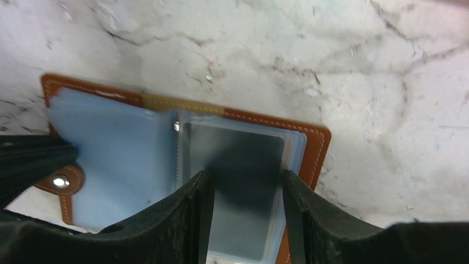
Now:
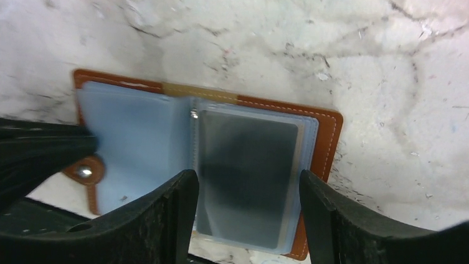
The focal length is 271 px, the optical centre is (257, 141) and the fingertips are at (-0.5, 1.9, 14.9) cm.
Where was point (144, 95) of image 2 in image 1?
[126, 109]
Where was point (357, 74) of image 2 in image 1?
[347, 92]
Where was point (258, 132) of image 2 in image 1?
[245, 145]
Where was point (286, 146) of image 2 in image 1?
[272, 160]
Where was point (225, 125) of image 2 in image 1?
[210, 137]
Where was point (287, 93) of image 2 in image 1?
[275, 108]
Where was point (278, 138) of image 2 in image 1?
[265, 152]
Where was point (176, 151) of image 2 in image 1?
[159, 164]
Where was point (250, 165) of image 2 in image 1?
[236, 180]
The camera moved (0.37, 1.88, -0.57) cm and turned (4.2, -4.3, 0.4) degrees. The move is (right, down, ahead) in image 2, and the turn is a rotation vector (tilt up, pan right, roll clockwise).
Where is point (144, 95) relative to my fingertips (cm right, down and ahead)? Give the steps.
In image 1: (126, 109)
Lens distortion: small
Without the rotation = (126, 109) rotated by (-4.2, 4.3, -0.4) degrees = (151, 131)
Disparity in y = 131 - 95 = 36 px
Pixels from centre = 131 - 141 = -10 px
Depth = (focal length * move down - pixels from centre * move ahead) / disparity = (271 * 1.88 - (-10) * (-0.57)) / 36 = (509.48 - 5.7) / 36 = 503.78 / 36 = 14.0 cm
Right of the camera = (x - centre x) * depth / focal length = (144 - 257) * 14.0 / 271 = -5.8 cm
Down from the camera = (y - centre y) * depth / focal length = (95 - 141) * 14.0 / 271 = -2.4 cm
Offset = (right, down, depth) - fingertips = (-5.8, -2.4, 14.0) - (-0.5, 1.9, 14.9) = (-5.3, -4.3, -0.9) cm
Between the fingers? no
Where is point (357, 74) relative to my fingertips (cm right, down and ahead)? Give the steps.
In image 1: (347, 92)
Lens distortion: small
Without the rotation = (347, 92) rotated by (-4.2, 4.3, -0.4) degrees = (369, 110)
Disparity in y = 110 - 74 = 36 px
Pixels from centre = 110 - 141 = -31 px
Depth = (focal length * move down - pixels from centre * move ahead) / disparity = (271 * 1.88 - (-31) * (-0.57)) / 36 = (509.48 - 17.67) / 36 = 491.81 / 36 = 13.7 cm
Right of the camera = (x - centre x) * depth / focal length = (357 - 257) * 13.7 / 271 = 5.1 cm
Down from the camera = (y - centre y) * depth / focal length = (74 - 141) * 13.7 / 271 = -3.4 cm
Offset = (right, down, depth) - fingertips = (5.1, -3.4, 13.7) - (-0.5, 1.9, 14.9) = (5.6, -5.3, -1.2) cm
Between the fingers? no
